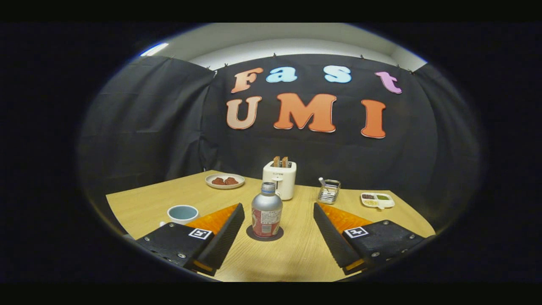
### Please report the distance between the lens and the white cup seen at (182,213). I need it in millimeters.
About 271 millimeters.

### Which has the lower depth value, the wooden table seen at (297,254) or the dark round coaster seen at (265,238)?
I'd say the wooden table.

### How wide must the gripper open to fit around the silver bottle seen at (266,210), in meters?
Just about 0.065 meters.

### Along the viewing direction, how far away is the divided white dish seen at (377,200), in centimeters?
Roughly 48.5 centimeters from the viewpoint.

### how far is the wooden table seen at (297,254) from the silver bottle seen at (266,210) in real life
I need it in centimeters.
It's about 15.1 centimeters.

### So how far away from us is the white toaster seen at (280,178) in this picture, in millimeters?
Maybe 531 millimeters.

